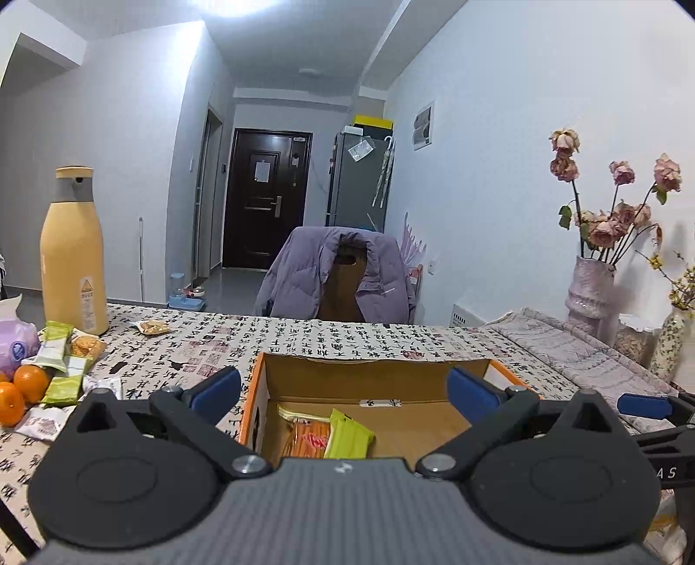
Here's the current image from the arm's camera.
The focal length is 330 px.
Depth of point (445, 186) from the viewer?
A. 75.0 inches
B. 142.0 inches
A. 75.0 inches

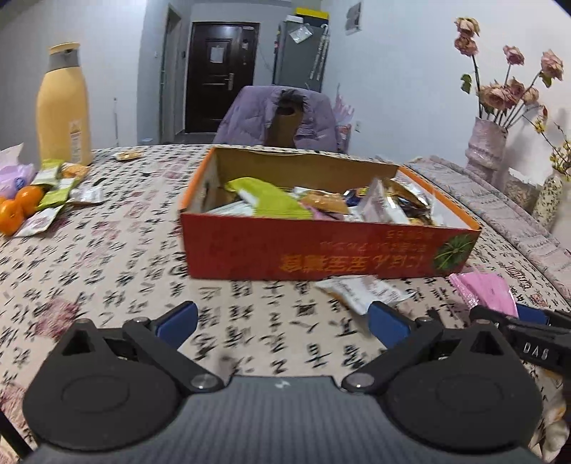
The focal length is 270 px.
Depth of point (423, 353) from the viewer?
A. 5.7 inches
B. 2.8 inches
B. 2.8 inches

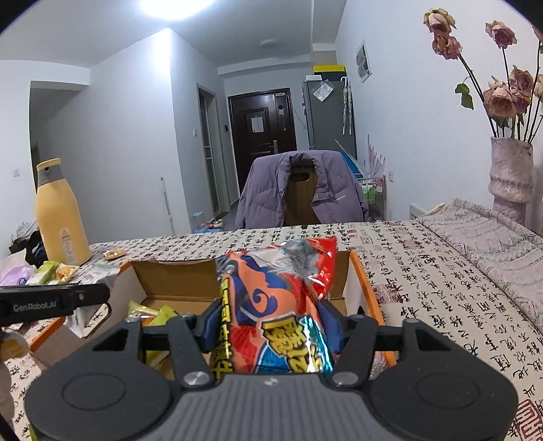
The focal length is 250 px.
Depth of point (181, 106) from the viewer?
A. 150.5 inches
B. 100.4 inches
B. 100.4 inches

